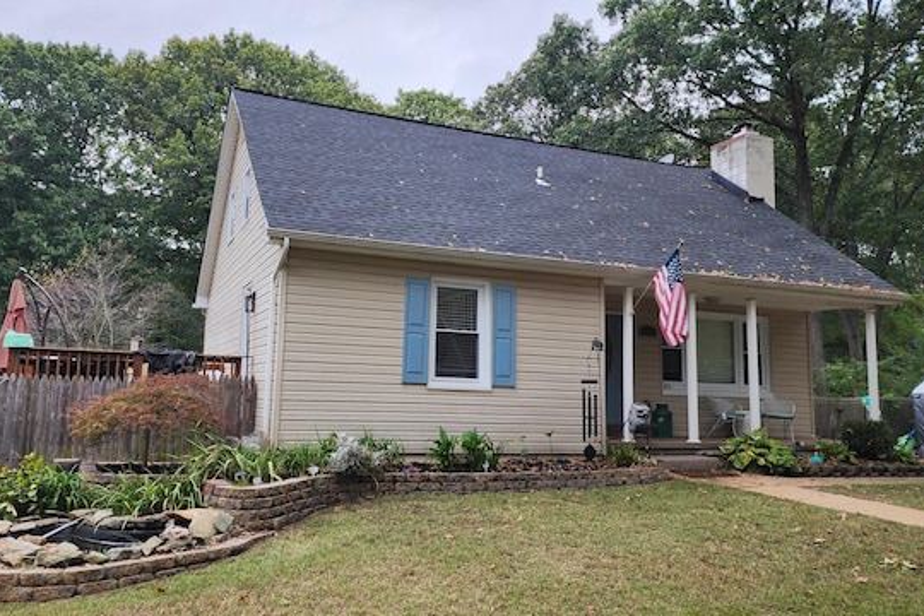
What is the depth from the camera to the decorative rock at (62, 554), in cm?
455.1
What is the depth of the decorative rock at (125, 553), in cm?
473.8
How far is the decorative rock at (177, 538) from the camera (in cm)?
505.5
